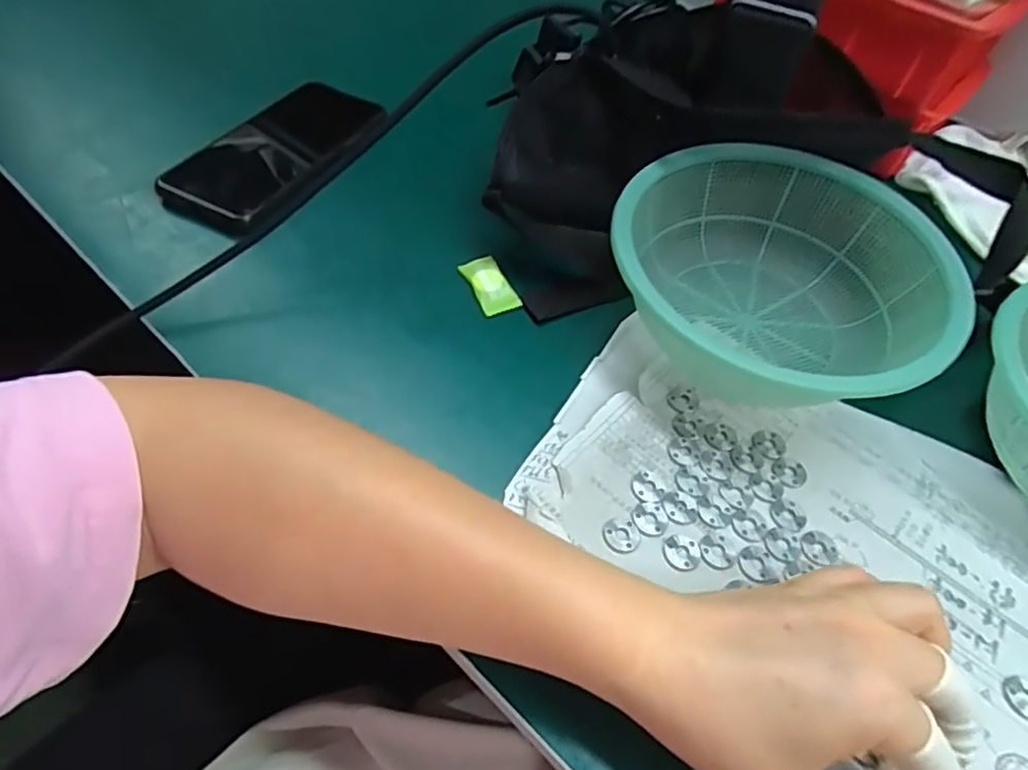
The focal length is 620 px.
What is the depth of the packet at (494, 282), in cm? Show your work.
Edges: (474, 259), (505, 312)
Actual span ≈ 3.9 cm
Span in pixels = √((505 − 474)² + (312 − 259)²) = 61 px
Distance from the camera = focal length × actual span / span in pixels = 620 × 3.9 / 61 = 39.6 cm
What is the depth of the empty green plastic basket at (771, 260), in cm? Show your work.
Edges: (620, 274), (970, 277)
Actual span ≈ 20.5 cm
Span in pixels = √((970 − 620)² + (277 − 274)²) = 350 px
Distance from the camera = focal length × actual span / span in pixels = 620 × 20.5 / 350 = 36.3 cm
